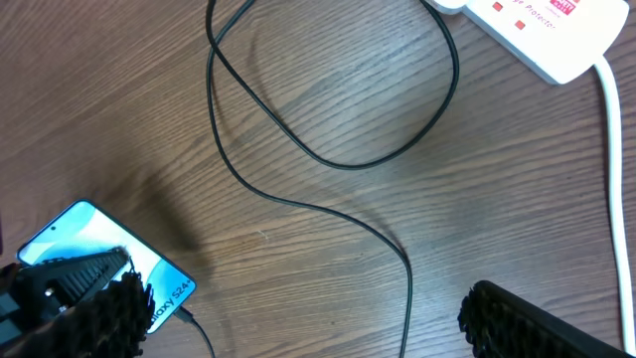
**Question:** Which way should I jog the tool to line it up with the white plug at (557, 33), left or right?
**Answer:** right

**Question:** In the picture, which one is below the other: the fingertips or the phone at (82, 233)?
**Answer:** the fingertips

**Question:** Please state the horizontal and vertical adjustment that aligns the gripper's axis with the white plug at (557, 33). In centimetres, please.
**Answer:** 18.1 cm right, 7.0 cm up

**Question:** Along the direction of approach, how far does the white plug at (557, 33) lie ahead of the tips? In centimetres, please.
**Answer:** approx. 19.3 cm

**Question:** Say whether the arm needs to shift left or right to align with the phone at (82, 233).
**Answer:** left

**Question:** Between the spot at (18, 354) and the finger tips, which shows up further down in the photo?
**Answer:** the spot at (18, 354)

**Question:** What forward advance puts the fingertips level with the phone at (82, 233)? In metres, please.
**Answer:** approx. 0.189 m

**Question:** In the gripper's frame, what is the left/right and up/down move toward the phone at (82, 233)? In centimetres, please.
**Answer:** 22.9 cm left, 10.9 cm down

